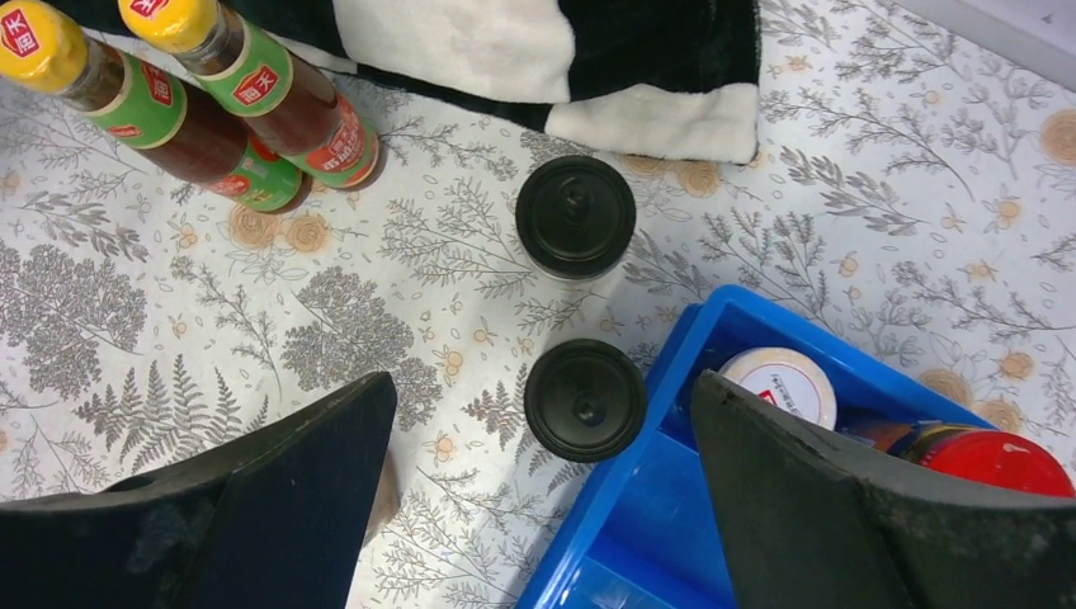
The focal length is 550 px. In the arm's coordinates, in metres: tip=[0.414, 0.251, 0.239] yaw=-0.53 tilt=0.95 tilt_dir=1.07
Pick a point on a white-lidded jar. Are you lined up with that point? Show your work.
White-lidded jar: pixel (772, 371)
Spot straight below the gripper: (554, 366)
Gap right in the image: about 0.109 m
Gap up in the image: about -0.004 m
Image right, in the arm's axes = (cos(yaw), sin(yaw)) = (cos(-0.53), sin(-0.53)) = (0.863, -0.506)
Image up, in the arm's axes = (-sin(yaw), cos(yaw)) = (0.506, 0.863)
Move = gap right * image right + gap up * image up = 0.109 * (0.863, -0.506) + (-0.004) * (0.506, 0.863) = (0.092, -0.059) m
Goal = tip + move = (0.414, 0.251) + (0.092, -0.059) = (0.506, 0.192) m
Distance to move = sqrt(0.092^2 + (-0.059)^2) = 0.109 m
Lined up (within 0.02 m)? 0.109 >= 0.02, so no
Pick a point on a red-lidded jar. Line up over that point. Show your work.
Red-lidded jar: pixel (991, 457)
Spot straight below the gripper: (554, 366)
Gap right in the image: about 0.186 m
Gap up in the image: about -0.039 m
Image right, in the arm's axes = (cos(yaw), sin(yaw)) = (cos(-0.53), sin(-0.53)) = (0.863, -0.506)
Image up, in the arm's axes = (-sin(yaw), cos(yaw)) = (0.506, 0.863)
Move = gap right * image right + gap up * image up = 0.186 * (0.863, -0.506) + (-0.039) * (0.506, 0.863) = (0.141, -0.128) m
Goal = tip + move = (0.414, 0.251) + (0.141, -0.128) = (0.555, 0.123) m
Distance to move = sqrt(0.141^2 + (-0.128)^2) = 0.190 m
Lined up before moving (within 0.02 m)? 0.190 >= 0.02, so no
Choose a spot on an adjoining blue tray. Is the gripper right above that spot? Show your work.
Adjoining blue tray: pixel (626, 574)
Spot straight below the gripper: (554, 366)
Gap right in the image: about 0.039 m
Gap up in the image: about -0.121 m
Image right, in the arm's axes = (cos(yaw), sin(yaw)) = (cos(-0.53), sin(-0.53)) = (0.863, -0.506)
Image up, in the arm's axes = (-sin(yaw), cos(yaw)) = (0.506, 0.863)
Move = gap right * image right + gap up * image up = 0.039 * (0.863, -0.506) + (-0.121) * (0.506, 0.863) = (-0.028, -0.124) m
Goal = tip + move = (0.414, 0.251) + (-0.028, -0.124) = (0.386, 0.127) m
Distance to move = sqrt((-0.028)^2 + (-0.124)^2) = 0.127 m
Lined up (within 0.02 m)? 0.127 >= 0.02, so no
